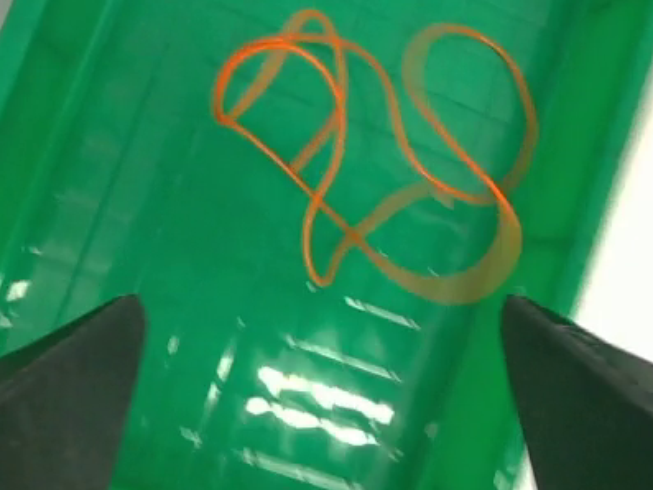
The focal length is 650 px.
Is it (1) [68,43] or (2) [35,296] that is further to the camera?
(2) [35,296]

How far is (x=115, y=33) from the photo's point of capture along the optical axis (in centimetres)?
29.7

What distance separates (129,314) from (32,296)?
0.172m

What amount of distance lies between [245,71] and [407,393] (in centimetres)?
17.4

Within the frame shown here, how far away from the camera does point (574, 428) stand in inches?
4.25

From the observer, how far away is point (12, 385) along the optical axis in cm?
9.1

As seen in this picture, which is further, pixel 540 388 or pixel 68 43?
pixel 68 43

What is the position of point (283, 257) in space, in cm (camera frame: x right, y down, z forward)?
(-2.3, 0.6, 30.7)

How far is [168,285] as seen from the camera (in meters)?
0.299

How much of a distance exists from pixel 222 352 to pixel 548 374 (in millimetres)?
205

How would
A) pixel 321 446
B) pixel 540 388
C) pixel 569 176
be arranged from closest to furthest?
1. pixel 540 388
2. pixel 569 176
3. pixel 321 446

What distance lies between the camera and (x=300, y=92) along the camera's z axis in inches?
12.23

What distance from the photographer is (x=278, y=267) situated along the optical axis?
306 mm

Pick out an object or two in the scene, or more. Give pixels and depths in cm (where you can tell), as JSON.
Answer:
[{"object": "orange cable", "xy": [463, 290]}, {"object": "green tray", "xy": [41, 161], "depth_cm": 27.9}]

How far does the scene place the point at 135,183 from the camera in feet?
0.985

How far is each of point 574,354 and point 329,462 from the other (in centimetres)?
22.1

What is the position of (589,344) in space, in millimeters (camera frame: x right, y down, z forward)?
(44, 17, 109)

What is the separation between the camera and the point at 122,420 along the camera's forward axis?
13.6 centimetres
